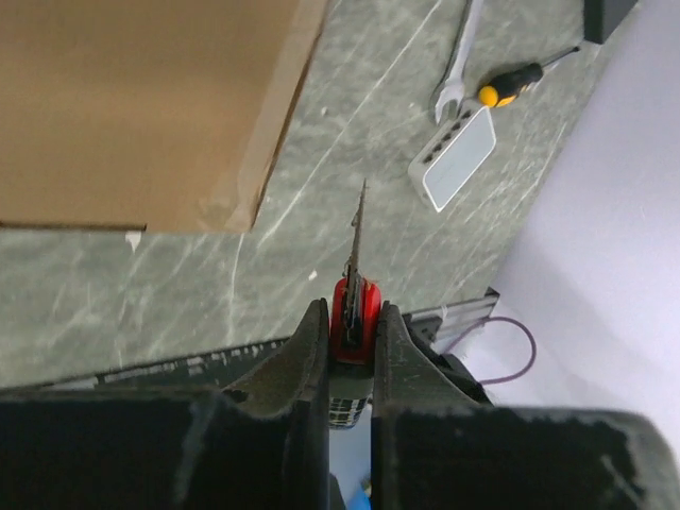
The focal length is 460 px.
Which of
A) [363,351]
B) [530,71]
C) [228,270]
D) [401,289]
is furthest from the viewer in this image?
[401,289]

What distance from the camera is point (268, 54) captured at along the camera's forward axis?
0.757 ft

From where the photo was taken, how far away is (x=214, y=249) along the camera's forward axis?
1.163ft

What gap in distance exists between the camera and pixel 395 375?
3.36 inches

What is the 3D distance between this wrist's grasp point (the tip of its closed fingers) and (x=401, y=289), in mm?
431

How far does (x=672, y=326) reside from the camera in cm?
62.8

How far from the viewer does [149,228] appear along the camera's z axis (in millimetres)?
240

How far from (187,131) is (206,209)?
4.6 cm

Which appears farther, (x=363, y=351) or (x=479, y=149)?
(x=479, y=149)

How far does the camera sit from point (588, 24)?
52.2cm

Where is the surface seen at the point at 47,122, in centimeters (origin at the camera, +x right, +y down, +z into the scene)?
(-11.3, -5.1, 18.8)

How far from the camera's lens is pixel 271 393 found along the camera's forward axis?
0.08m

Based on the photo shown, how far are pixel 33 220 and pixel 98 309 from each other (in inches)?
5.23

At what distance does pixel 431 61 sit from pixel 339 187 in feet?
0.45

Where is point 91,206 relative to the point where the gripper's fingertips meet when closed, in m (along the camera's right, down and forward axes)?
(-0.118, -0.040, 0.066)

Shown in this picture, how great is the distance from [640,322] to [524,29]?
47.4cm

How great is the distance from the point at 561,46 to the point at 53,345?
583 millimetres

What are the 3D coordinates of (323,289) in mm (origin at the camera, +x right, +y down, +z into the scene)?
(-16, 35, 470)

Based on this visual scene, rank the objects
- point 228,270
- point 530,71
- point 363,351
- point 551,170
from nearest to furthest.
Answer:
1. point 363,351
2. point 228,270
3. point 530,71
4. point 551,170

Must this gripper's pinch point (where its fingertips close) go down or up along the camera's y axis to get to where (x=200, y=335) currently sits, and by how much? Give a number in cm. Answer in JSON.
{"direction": "down", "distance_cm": 4.9}

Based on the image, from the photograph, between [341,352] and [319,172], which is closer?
[341,352]

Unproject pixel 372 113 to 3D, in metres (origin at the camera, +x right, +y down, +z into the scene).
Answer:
(0.028, -0.119, 0.385)

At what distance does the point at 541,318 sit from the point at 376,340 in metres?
0.75

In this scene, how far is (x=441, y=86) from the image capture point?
0.42 metres

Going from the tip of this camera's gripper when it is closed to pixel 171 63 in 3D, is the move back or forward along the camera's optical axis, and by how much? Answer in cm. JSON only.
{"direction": "forward", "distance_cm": 5.5}

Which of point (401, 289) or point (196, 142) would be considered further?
point (401, 289)

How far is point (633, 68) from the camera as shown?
652 millimetres
